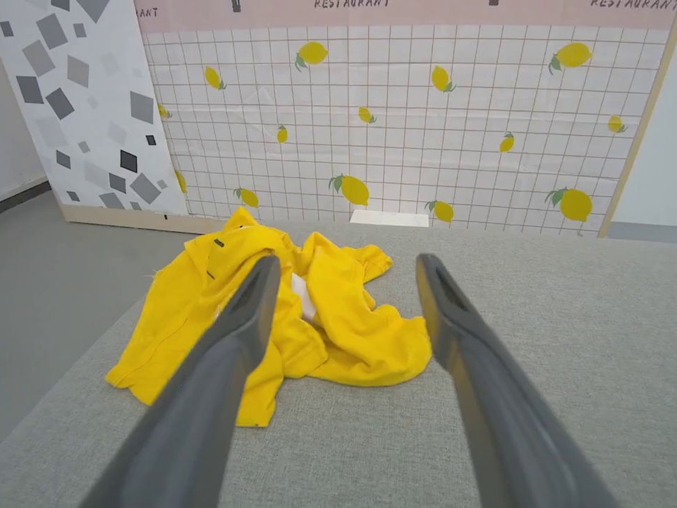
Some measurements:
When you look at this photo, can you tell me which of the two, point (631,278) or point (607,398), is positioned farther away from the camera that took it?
Point (631,278).
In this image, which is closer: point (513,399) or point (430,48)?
Point (513,399).
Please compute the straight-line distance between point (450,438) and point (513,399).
195 mm.
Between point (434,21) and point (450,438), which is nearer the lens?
Point (450,438).
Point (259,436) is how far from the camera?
241 mm.
